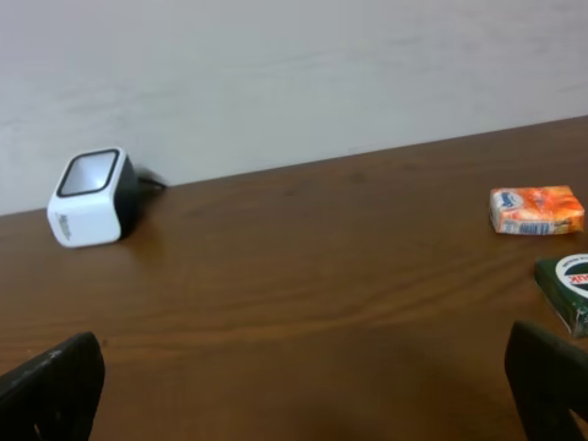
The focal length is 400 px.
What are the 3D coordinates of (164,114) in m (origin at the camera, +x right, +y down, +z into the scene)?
(-0.186, -0.153, 0.571)

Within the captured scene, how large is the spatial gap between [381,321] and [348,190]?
0.779ft

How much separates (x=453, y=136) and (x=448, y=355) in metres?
0.43

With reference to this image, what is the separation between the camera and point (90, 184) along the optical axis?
50.0cm

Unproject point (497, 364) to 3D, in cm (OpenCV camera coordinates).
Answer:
(14.0, 9.9, 27.2)

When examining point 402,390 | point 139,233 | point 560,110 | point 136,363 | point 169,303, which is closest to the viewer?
point 402,390

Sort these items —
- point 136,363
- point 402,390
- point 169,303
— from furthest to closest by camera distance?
point 169,303 → point 136,363 → point 402,390

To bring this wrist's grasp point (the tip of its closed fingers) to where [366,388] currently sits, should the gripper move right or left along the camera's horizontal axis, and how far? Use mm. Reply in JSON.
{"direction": "right", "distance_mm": 50}

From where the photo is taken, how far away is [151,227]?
0.53 metres

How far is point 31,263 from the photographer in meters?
0.50

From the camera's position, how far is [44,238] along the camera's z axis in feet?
1.81

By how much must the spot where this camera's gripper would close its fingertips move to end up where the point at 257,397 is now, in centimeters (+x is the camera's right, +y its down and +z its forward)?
(-2.6, 9.1, 18.6)

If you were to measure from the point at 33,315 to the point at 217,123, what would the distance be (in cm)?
33.8

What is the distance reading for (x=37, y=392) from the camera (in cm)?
7.1

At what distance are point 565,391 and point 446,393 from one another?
0.679 ft

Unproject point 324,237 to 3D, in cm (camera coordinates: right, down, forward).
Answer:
(3.3, 1.8, 44.4)

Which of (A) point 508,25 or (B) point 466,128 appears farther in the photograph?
(B) point 466,128

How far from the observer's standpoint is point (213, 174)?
627 mm

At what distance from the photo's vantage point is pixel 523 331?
0.292ft

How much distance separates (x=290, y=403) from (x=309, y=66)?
442 mm

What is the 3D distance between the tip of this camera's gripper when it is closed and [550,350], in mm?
55

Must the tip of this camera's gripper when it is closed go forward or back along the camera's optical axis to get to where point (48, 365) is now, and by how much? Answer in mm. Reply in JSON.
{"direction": "back", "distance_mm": 19}

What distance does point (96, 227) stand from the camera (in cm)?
49.1

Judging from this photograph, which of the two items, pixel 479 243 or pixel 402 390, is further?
pixel 479 243

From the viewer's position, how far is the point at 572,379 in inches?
2.89

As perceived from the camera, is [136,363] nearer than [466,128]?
Yes

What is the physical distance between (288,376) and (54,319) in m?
0.26
